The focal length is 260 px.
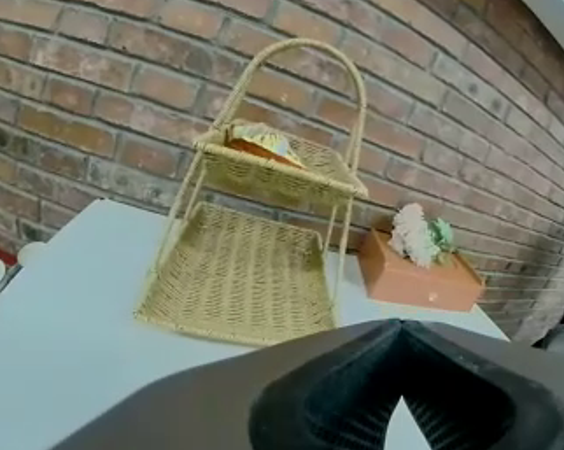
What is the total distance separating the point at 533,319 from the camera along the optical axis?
2.825ft

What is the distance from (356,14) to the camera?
362 mm

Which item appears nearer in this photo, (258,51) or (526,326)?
(258,51)

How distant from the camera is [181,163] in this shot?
483 mm

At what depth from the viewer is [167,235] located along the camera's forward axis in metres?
0.303

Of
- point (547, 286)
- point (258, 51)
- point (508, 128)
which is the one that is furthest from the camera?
point (547, 286)

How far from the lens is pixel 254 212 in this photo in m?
0.528

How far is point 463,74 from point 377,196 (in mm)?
325

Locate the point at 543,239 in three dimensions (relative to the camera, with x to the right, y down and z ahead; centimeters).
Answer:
(89.1, 8.0, 62.2)

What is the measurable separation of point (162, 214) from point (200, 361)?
31.0 centimetres

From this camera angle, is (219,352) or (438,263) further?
(438,263)

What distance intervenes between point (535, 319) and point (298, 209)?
1306 millimetres

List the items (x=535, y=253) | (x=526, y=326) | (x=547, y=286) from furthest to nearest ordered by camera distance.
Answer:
(x=526, y=326) → (x=547, y=286) → (x=535, y=253)

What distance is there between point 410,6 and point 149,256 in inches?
23.79

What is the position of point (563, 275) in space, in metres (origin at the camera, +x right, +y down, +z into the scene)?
(1.228, 0.291, 0.745)

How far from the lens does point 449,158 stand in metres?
0.484

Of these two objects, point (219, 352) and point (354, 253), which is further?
point (354, 253)

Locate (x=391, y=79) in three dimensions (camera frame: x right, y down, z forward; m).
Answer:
(0.183, -0.270, 0.412)

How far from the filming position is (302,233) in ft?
1.632

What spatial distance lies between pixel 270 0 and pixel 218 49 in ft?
0.377

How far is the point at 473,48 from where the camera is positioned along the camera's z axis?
1.203 feet

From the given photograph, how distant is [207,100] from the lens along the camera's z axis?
0.435 meters

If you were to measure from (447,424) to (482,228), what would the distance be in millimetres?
702
